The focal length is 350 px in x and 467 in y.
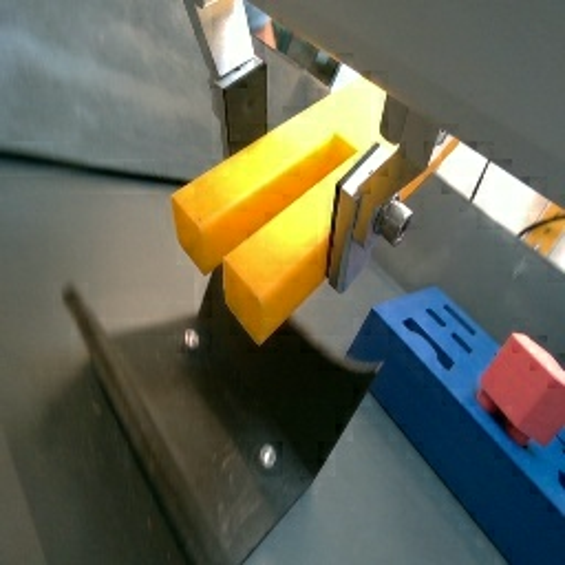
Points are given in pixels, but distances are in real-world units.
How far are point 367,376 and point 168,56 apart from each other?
37.8cm

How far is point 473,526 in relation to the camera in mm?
262

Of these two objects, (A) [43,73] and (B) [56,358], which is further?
(A) [43,73]

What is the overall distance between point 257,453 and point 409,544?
0.111m

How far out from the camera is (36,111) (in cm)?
28.8

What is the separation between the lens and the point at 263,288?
10.3cm

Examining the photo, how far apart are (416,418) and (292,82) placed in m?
0.516

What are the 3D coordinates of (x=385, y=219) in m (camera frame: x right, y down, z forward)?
(0.033, -0.014, 0.103)

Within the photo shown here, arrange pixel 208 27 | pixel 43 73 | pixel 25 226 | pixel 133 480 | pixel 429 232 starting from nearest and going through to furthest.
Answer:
pixel 208 27, pixel 133 480, pixel 25 226, pixel 43 73, pixel 429 232

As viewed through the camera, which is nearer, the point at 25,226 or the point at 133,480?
the point at 133,480

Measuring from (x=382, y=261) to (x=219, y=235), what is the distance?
20.43 inches

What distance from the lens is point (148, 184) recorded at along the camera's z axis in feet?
1.223

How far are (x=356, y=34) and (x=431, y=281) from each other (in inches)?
21.63

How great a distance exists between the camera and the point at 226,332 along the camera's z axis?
0.241 m

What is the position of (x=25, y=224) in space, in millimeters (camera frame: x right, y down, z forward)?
(-174, -30, 236)

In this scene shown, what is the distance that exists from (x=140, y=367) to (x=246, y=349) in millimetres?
67

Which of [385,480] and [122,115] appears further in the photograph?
[122,115]

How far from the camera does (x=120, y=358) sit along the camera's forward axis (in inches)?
7.62

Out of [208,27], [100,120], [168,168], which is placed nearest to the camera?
[208,27]

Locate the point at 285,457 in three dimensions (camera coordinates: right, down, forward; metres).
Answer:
(0.006, 0.079, 0.205)

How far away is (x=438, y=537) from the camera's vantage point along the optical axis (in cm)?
23.5

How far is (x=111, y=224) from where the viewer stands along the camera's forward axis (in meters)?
0.288

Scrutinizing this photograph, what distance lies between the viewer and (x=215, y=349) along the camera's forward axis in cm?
23.8
